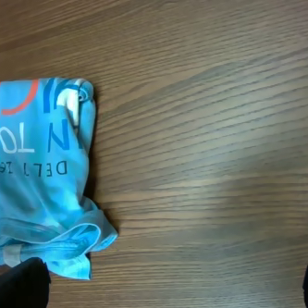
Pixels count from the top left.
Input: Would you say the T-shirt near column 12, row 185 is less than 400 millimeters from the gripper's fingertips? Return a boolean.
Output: true
